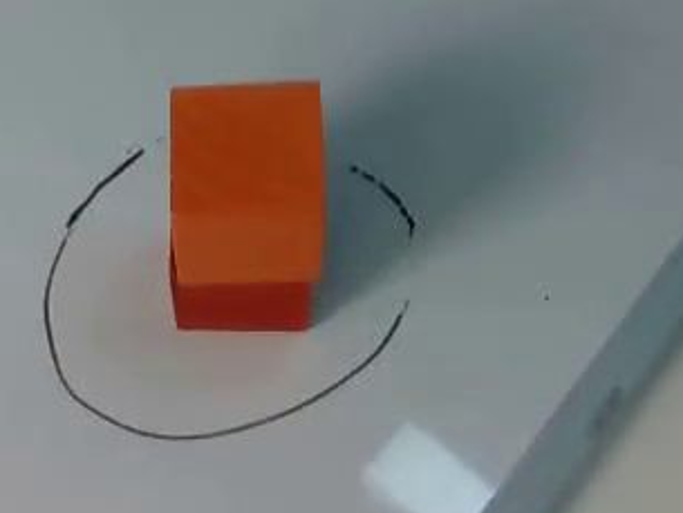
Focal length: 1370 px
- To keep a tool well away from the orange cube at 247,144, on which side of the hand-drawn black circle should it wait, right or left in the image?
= right
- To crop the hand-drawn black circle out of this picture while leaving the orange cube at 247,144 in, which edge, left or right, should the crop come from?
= right
